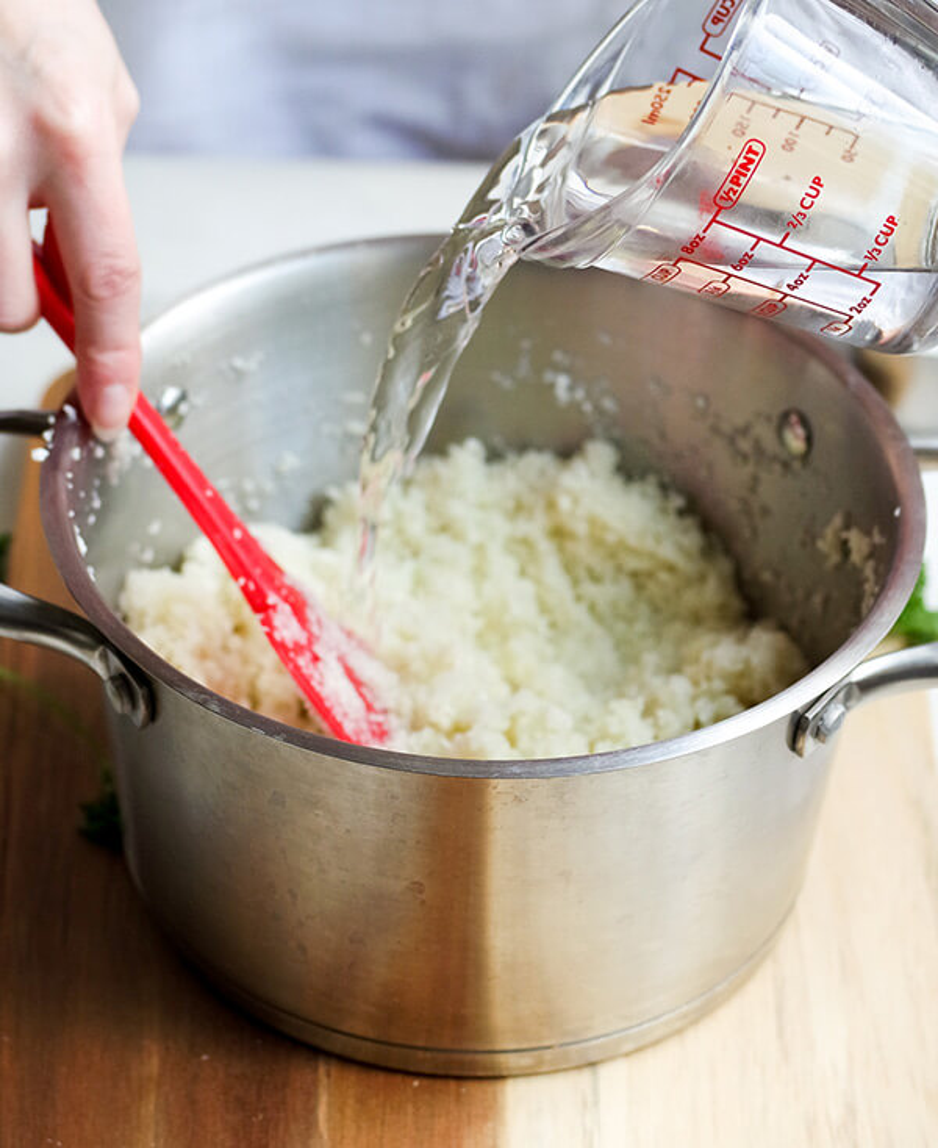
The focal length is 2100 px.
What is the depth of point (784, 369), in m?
0.602
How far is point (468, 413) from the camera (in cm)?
66.2
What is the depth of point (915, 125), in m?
0.452
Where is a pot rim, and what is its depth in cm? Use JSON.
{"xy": [491, 767], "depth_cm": 45.9}
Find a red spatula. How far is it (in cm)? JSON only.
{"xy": [244, 556], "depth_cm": 56.3}
